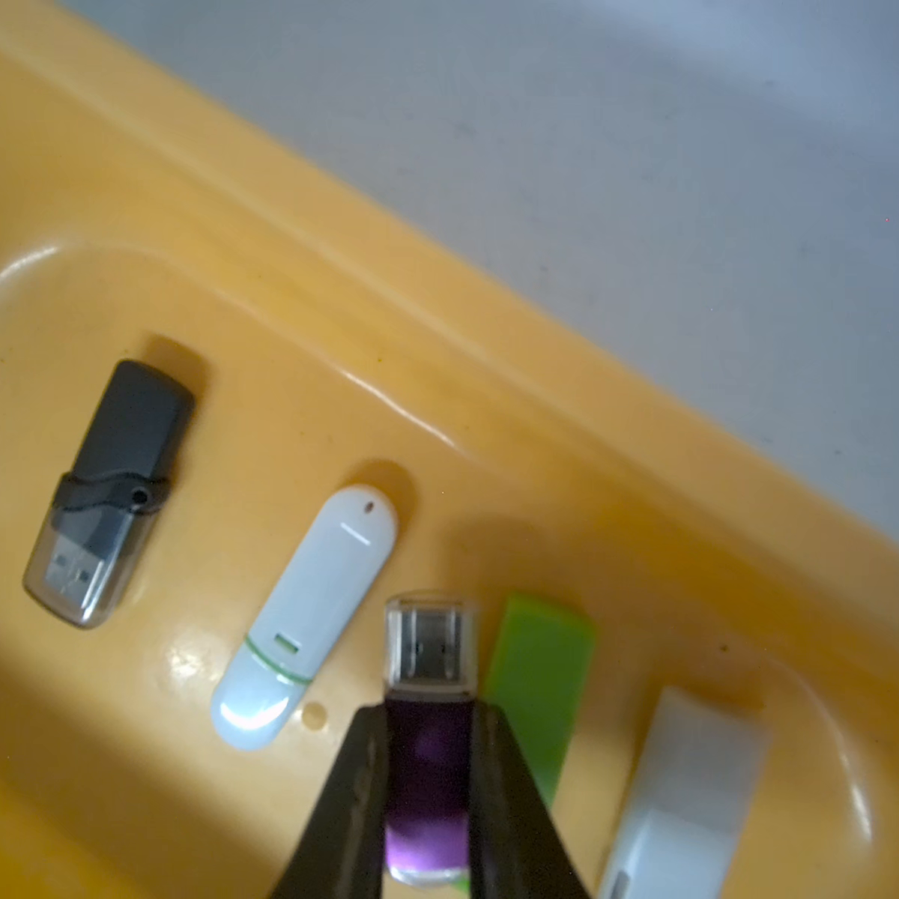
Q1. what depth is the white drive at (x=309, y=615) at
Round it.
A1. Close to 0.10 m.

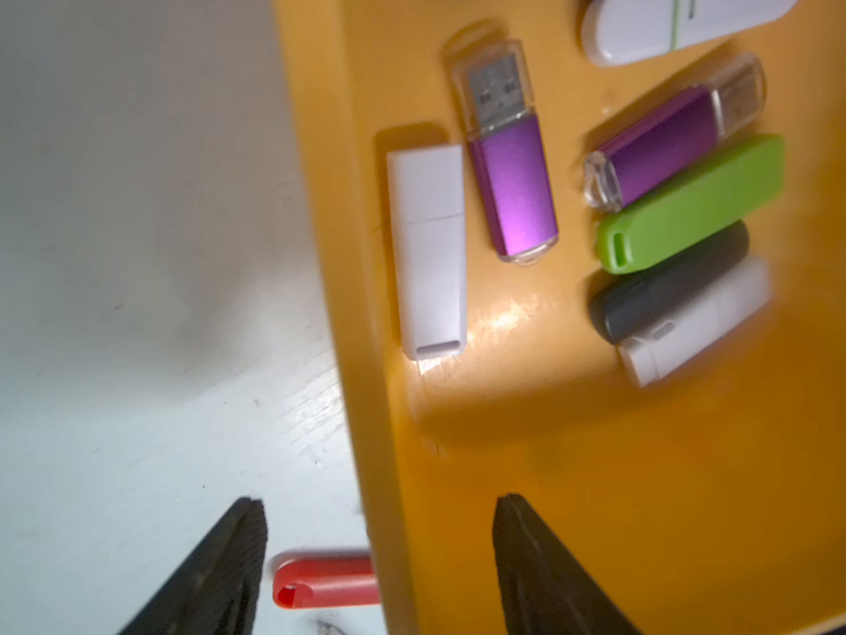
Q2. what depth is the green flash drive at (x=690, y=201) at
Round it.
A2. Close to 0.11 m.

